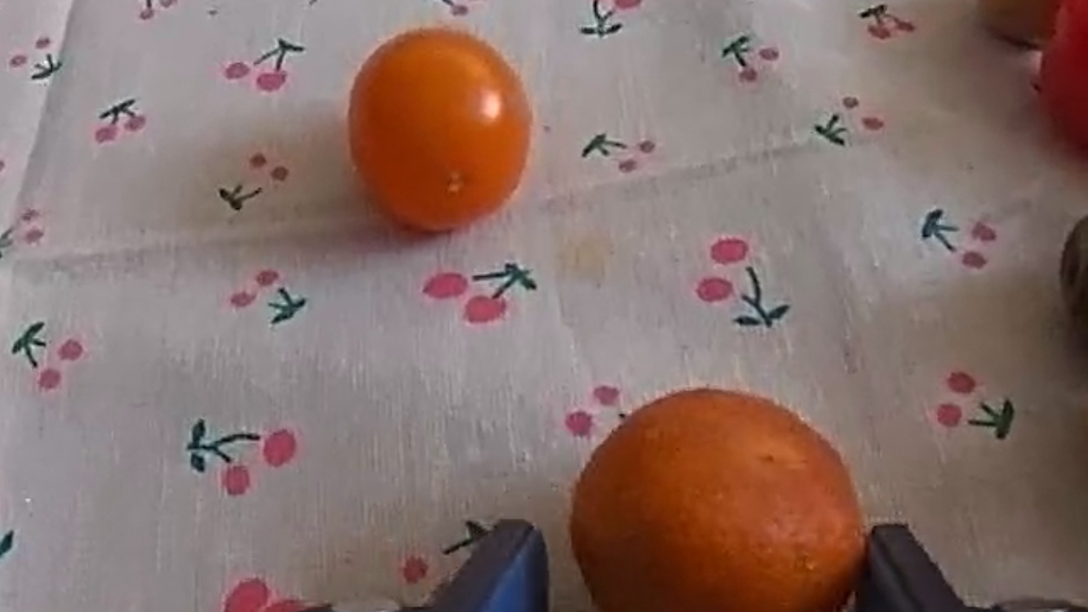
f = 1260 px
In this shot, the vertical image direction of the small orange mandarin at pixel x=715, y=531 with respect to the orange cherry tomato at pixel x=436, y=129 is down.
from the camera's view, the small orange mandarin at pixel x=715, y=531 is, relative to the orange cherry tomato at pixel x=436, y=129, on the right.
